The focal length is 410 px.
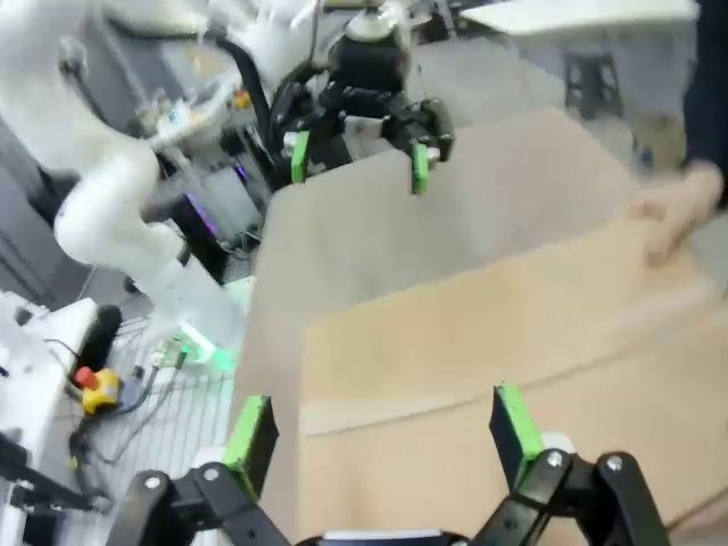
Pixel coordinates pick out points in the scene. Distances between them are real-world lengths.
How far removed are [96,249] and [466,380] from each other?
0.55 meters

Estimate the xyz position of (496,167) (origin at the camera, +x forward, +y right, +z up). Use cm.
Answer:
(61.5, 20.8, 18.2)

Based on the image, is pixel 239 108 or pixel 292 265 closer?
pixel 292 265

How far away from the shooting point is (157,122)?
7.100 ft

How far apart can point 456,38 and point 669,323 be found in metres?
4.48

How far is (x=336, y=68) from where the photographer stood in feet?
1.09

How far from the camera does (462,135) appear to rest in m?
0.72

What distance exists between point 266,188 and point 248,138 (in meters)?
0.29

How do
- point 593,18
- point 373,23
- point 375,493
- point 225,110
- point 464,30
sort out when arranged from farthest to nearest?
point 464,30
point 225,110
point 593,18
point 373,23
point 375,493

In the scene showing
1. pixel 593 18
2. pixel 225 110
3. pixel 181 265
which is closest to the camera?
pixel 181 265

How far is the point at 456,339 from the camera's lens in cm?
30.6

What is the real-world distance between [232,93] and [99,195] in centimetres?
178.4

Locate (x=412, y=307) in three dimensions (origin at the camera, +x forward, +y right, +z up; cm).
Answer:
(34.4, 3.9, -2.1)

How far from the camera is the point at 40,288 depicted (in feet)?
8.88

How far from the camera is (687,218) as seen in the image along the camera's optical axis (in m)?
0.27

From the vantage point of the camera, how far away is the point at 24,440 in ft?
1.86

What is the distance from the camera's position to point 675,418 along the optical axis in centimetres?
20.0

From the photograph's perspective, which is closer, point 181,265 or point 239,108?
point 181,265

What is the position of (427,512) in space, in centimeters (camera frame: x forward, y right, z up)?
(22.3, 3.8, -14.0)

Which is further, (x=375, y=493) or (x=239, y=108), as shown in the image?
(x=239, y=108)

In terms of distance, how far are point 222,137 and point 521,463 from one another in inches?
84.37

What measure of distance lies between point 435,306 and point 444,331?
0.03 metres

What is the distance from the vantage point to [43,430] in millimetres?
585
